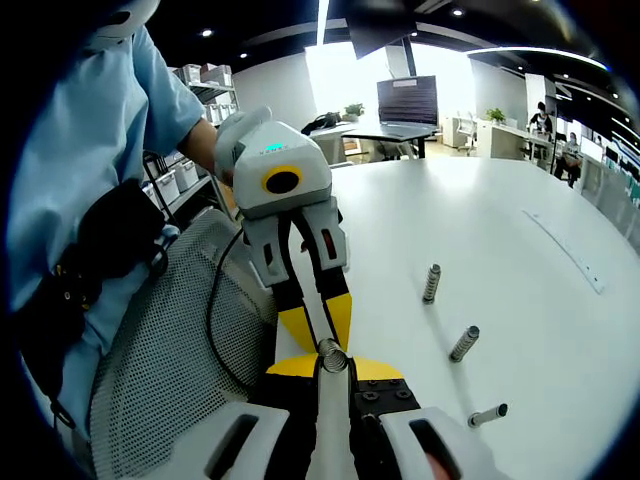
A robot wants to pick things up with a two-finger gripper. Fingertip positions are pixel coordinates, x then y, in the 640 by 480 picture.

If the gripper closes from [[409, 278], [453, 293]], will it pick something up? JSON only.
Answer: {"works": true}

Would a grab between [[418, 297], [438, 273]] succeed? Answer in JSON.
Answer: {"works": true}

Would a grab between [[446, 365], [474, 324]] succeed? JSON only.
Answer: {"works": true}

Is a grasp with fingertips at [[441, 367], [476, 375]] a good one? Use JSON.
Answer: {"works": false, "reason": "misses"}

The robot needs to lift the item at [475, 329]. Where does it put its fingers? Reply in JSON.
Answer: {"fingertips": [[452, 332], [475, 358]]}

